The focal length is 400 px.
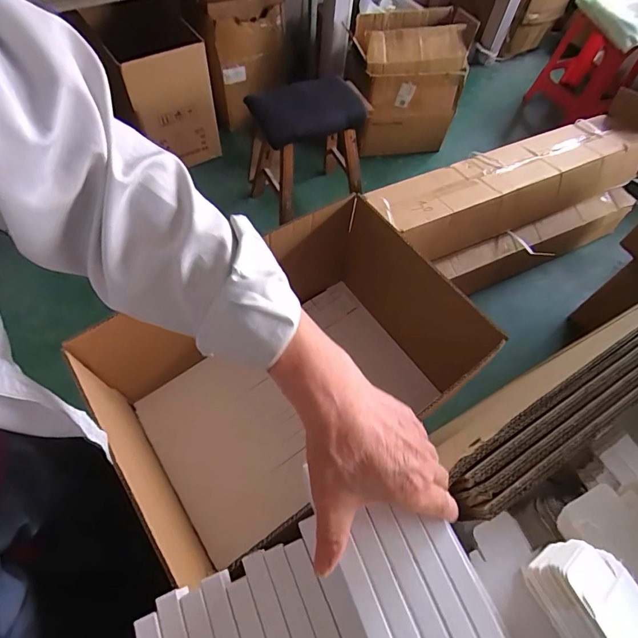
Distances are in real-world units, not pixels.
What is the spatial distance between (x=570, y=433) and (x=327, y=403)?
11.29 inches

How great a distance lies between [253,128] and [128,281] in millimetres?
1592

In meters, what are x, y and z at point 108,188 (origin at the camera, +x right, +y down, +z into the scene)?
(-0.131, -0.081, 0.252)

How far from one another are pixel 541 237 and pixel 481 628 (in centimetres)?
129.6

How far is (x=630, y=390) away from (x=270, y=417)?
2.068 feet

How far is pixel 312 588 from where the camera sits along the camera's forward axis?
34.9 centimetres

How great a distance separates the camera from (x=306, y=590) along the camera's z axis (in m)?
0.348

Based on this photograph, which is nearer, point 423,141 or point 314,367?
point 314,367

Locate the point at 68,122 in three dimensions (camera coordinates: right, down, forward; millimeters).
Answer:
(-141, -111, 229)

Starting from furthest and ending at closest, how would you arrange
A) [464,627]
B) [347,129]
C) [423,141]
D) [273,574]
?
[423,141] → [347,129] → [273,574] → [464,627]

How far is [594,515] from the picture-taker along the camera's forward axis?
14.10 inches

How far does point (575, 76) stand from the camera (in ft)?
5.620

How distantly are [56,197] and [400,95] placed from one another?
1480 mm

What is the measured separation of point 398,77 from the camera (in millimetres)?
1403

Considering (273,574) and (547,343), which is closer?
(273,574)

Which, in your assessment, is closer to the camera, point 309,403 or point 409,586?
point 309,403

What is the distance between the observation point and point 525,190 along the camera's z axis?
3.954 ft

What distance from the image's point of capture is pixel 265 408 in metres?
0.874

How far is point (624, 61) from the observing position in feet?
4.995

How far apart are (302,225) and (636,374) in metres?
0.572

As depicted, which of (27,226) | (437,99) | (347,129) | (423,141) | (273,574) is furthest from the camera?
(423,141)

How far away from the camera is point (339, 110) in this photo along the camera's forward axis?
1.216 m

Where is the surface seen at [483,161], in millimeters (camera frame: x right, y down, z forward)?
(511, -488, 1257)
